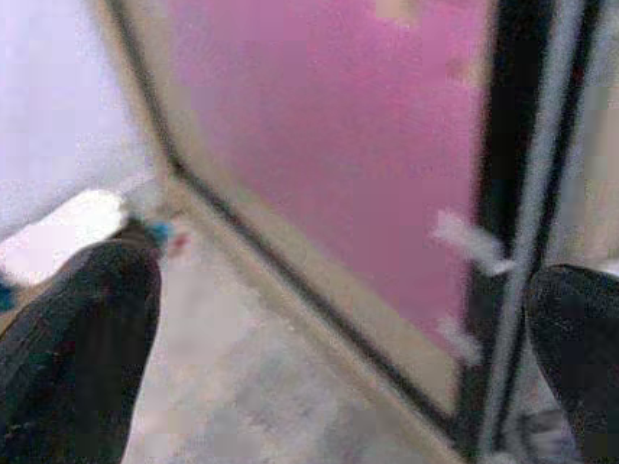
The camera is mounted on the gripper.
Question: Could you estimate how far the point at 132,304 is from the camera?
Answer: About 8.7 centimetres

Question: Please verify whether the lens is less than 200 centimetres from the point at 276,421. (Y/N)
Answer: Y

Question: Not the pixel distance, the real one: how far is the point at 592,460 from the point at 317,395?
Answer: About 89.4 centimetres

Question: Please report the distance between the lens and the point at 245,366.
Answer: About 100.4 centimetres

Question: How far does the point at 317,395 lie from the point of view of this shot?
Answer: About 94.7 centimetres

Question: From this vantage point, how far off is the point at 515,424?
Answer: About 66.1 centimetres

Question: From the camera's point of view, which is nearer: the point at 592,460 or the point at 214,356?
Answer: The point at 592,460

